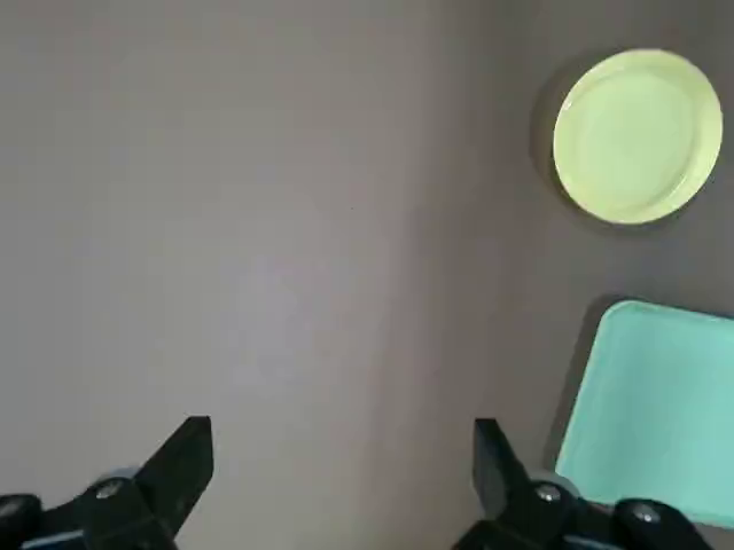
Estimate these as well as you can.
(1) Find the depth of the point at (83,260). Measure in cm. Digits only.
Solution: 53.6
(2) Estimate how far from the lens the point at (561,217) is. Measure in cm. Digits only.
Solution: 52.3
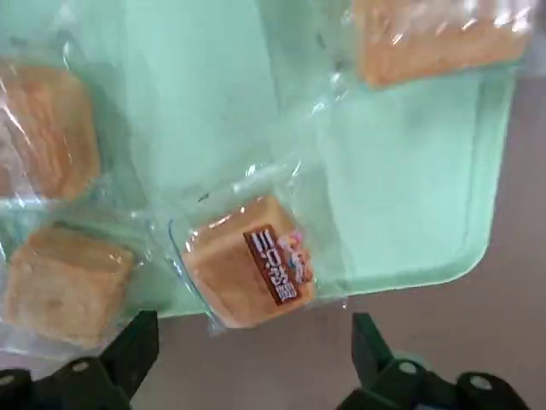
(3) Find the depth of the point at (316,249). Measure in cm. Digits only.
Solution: 26.3
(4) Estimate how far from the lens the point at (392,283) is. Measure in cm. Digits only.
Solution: 27.5
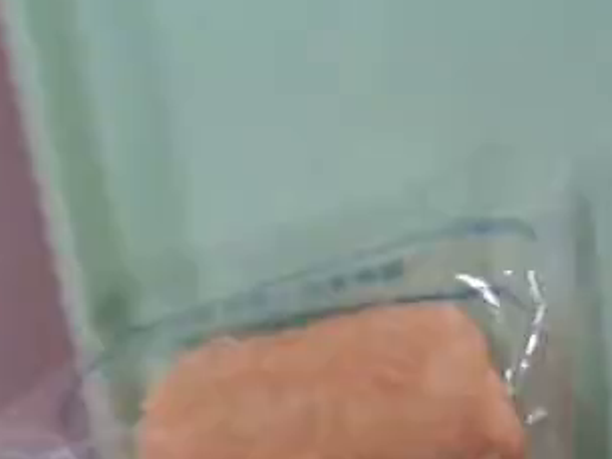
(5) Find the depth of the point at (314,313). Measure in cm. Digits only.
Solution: 17.9
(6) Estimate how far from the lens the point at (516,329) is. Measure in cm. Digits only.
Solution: 17.8
